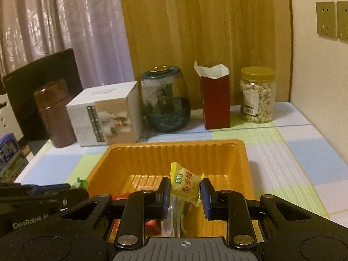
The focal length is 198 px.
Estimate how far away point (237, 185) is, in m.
0.302
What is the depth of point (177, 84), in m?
0.480
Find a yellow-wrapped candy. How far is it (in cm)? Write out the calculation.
Position in the image: (185, 184)
Opposite edges: (179, 197), (191, 171)
Size in the image = √((191 − 179)² + (197 − 171)²) = 29 px
Physical size ≈ 2.2 cm
Distance = focal length × physical size / size in the image = 198 × 2.2 / 29 = 15.0 cm
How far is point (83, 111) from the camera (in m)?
0.463
